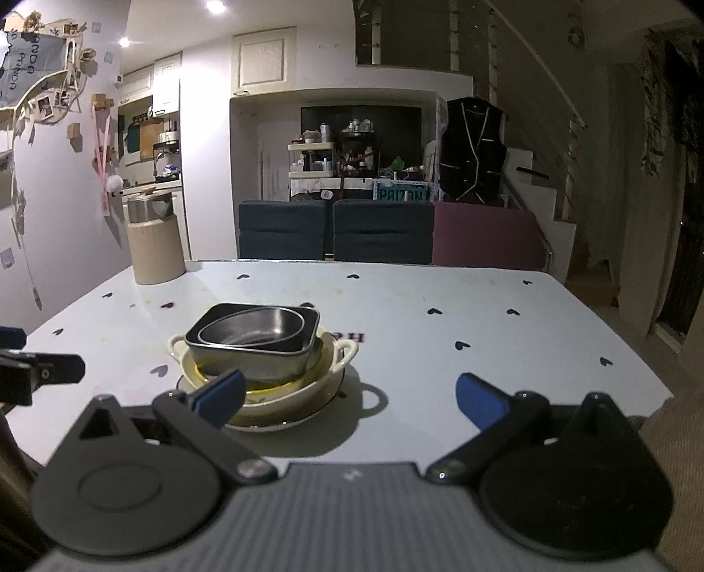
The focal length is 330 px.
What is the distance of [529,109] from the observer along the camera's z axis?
5.107ft

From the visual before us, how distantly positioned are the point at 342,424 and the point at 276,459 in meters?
0.073

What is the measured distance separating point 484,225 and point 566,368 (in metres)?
1.529

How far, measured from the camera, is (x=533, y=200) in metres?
1.797

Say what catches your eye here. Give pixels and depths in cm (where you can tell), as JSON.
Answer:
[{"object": "round metal bowl", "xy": [254, 330], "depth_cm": 33.2}, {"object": "cream two-handled bowl", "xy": [338, 354]}, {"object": "dark square bowl", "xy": [259, 357], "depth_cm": 27.0}, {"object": "metal lid", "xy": [149, 208], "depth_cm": 60.0}]

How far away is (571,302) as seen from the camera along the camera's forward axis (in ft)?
1.819

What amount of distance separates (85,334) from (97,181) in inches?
37.67

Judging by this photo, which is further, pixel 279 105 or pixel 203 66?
pixel 279 105

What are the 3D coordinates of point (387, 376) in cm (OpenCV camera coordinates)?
(3.8, 8.7, 37.0)

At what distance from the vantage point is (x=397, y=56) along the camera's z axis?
1.582 m

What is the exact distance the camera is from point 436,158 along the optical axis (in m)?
1.783

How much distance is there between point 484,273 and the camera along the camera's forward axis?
69.3cm

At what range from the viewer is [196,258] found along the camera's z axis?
222.7 centimetres

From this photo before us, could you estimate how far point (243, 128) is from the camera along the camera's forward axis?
200.4cm

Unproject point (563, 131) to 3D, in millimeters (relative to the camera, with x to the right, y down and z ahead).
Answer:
(1348, -1098, 1587)

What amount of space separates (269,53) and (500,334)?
212.9cm

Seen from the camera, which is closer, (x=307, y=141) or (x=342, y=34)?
(x=342, y=34)
